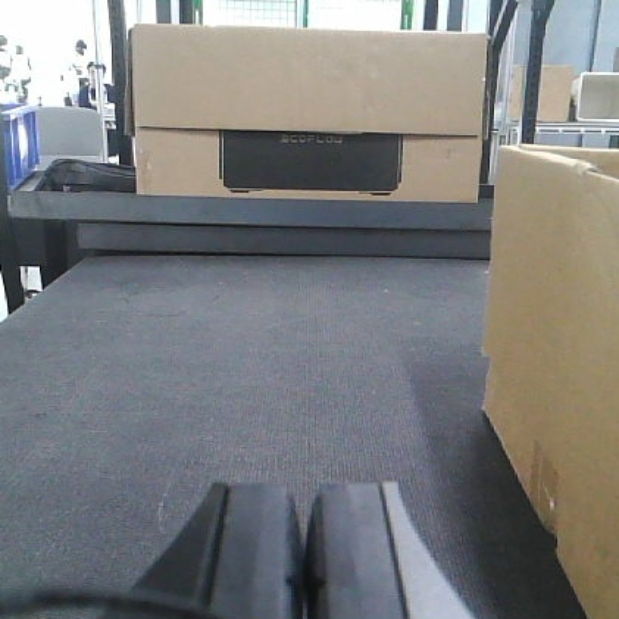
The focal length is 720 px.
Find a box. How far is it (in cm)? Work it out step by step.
Pixel: (246, 111)
Opposite edges: (132, 109), (480, 118)
Size in the image = √((480 - 132)² + (118 - 109)²) = 348 px
Real size ≈ 45.7 cm
Depth = focal length · real size / size in the image = 720 · 45.7 / 348 = 94.6 cm
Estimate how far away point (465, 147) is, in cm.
97.7
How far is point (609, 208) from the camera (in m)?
0.292
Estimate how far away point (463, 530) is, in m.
0.395
